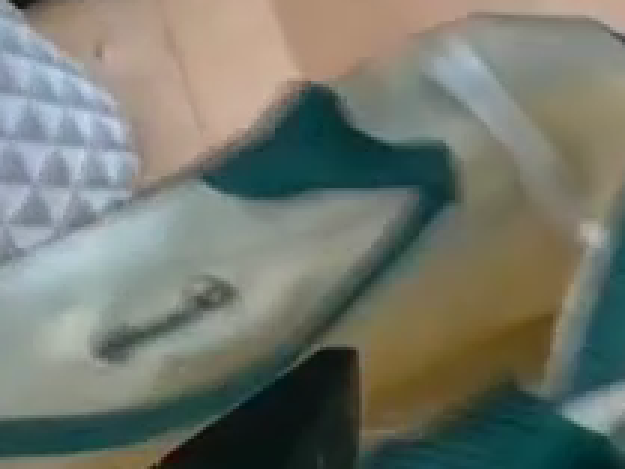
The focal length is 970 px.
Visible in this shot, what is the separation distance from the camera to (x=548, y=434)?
14.4cm

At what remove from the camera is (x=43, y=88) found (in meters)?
0.36

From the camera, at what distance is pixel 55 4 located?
489 mm

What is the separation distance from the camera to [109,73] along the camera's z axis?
44.7 centimetres

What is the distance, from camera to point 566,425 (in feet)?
0.47

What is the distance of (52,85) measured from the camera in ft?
1.20

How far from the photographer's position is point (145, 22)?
0.45m

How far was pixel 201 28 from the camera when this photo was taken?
43.4 centimetres
